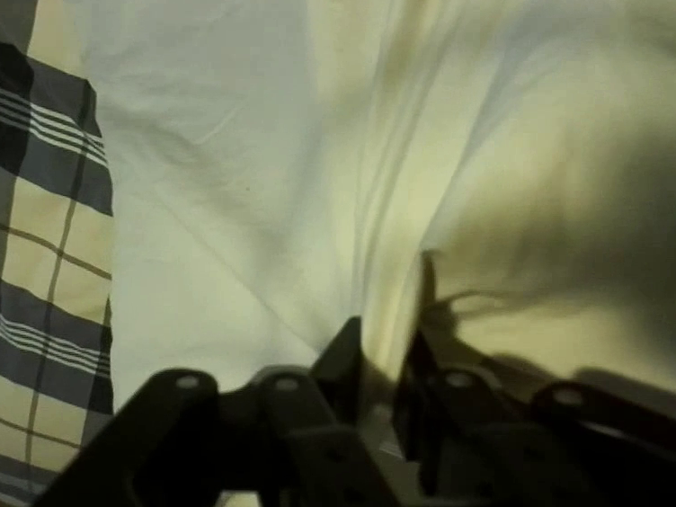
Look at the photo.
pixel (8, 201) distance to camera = 816 mm
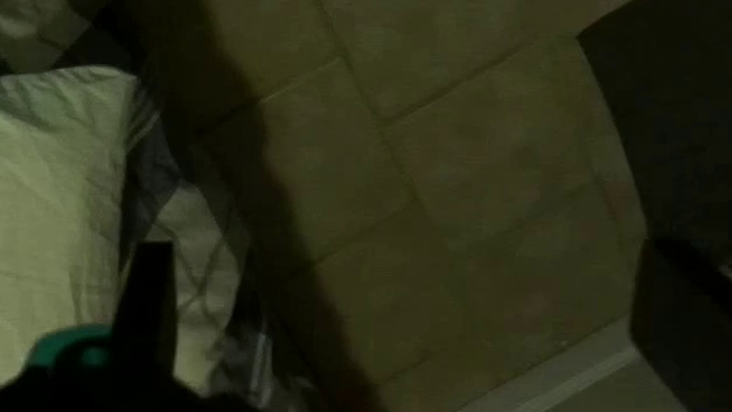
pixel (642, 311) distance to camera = 168 mm
